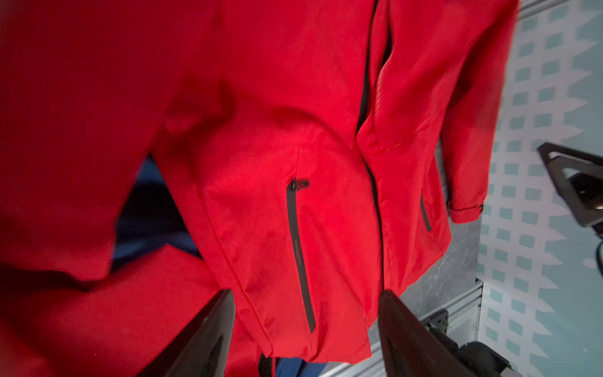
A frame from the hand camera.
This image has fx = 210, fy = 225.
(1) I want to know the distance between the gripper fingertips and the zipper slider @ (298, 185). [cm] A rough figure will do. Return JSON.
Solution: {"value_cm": 14}
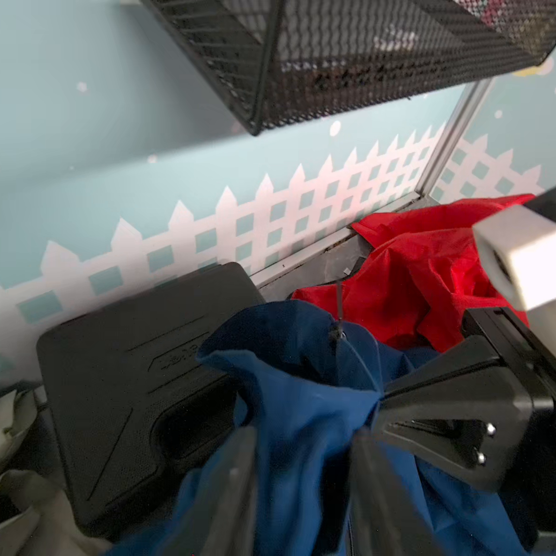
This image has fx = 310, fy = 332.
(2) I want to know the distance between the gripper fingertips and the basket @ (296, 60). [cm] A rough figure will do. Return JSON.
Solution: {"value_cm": 13}
